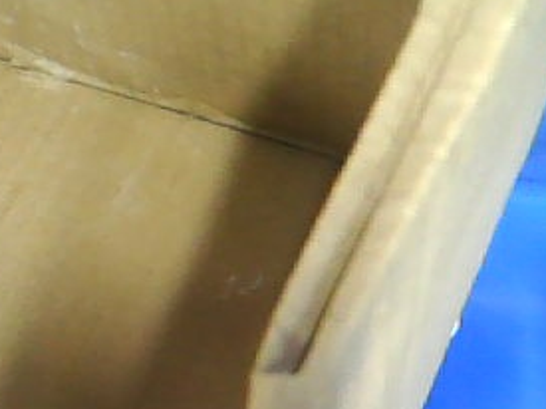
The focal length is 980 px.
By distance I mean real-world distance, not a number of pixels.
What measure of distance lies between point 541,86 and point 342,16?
6.6cm

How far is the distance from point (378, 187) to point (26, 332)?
222 millimetres

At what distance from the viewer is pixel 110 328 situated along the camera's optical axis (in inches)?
12.27

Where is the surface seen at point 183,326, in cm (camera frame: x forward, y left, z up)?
(31.1, 2.9, -3.9)

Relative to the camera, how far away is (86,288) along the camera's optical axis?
1.050ft

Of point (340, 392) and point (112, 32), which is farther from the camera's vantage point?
point (112, 32)

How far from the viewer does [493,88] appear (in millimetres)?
128

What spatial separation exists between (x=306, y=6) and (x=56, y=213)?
0.114 metres

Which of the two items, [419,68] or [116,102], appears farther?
[116,102]

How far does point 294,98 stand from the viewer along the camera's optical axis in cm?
33.0

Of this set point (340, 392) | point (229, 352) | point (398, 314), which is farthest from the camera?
point (229, 352)

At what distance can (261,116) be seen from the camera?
0.346 meters

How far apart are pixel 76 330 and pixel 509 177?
0.464 feet

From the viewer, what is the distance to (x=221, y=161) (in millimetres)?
348

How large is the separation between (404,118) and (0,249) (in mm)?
240

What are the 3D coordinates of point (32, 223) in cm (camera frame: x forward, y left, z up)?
(33.6, 8.3, -0.7)

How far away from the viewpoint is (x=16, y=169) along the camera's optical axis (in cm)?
34.9

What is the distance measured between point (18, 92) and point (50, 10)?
42mm

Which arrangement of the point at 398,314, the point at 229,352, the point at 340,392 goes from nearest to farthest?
the point at 340,392 → the point at 398,314 → the point at 229,352

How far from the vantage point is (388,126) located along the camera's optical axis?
11.8 cm

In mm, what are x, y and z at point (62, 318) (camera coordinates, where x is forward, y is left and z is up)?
(314, 68, -37)

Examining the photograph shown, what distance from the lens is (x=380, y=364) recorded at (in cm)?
13.3

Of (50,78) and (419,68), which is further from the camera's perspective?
(50,78)
